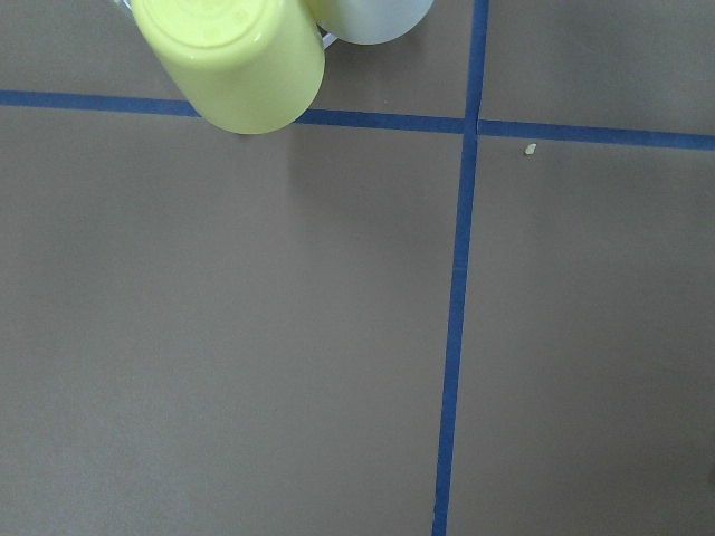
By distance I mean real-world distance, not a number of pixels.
Report the point-to-point distance between the spot at pixel 227,472 and the spot at pixel 45,326.
About 0.159 m
In this picture, how far from the camera is the spot at pixel 105,388?
About 0.355 m
Estimate the distance from the camera to the spot at pixel 569,47.
About 0.332 m
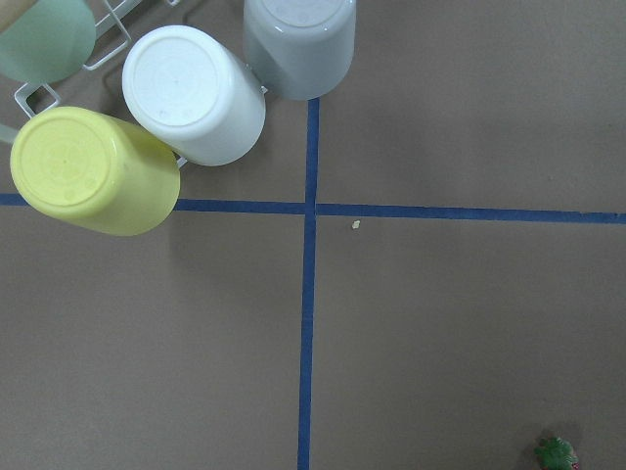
Report the point-to-point distance between the spot at pixel 103,356 and the spot at pixel 415,372.
About 0.263 m
In this picture, how far from the camera is the spot at pixel 202,54?
About 0.226 m
Estimate the distance from the camera to the spot at pixel 209,29.
About 0.383 m
